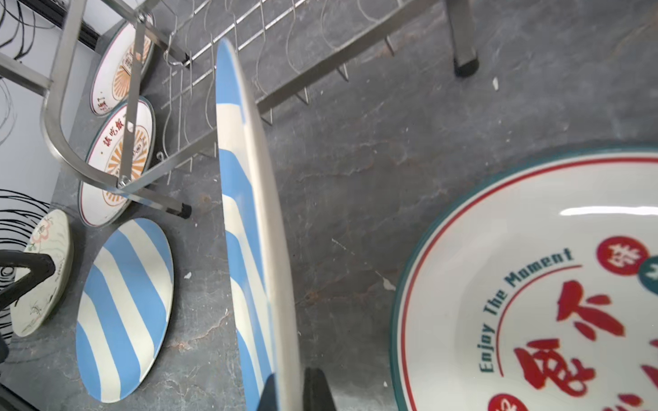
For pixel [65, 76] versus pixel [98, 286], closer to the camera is pixel [65, 76].
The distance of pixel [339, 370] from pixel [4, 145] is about 30.9 in.
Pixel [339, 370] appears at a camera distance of 8.6 in.
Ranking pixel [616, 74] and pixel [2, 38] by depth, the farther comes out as pixel [2, 38].
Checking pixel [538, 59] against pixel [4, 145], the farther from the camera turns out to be pixel [4, 145].
